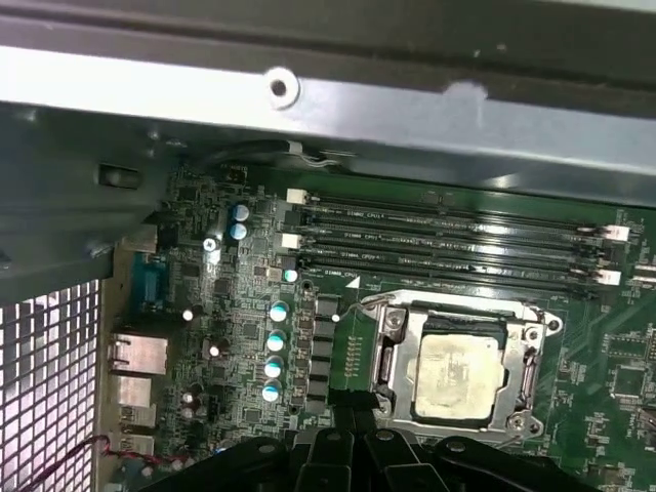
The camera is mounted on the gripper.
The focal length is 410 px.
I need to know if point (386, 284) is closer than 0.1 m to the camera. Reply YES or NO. NO
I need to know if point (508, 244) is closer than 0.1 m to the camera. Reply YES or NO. NO
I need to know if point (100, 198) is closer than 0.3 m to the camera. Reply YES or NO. YES
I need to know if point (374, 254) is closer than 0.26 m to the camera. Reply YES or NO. YES
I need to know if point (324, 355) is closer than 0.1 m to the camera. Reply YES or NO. NO
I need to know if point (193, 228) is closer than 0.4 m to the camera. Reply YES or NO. YES
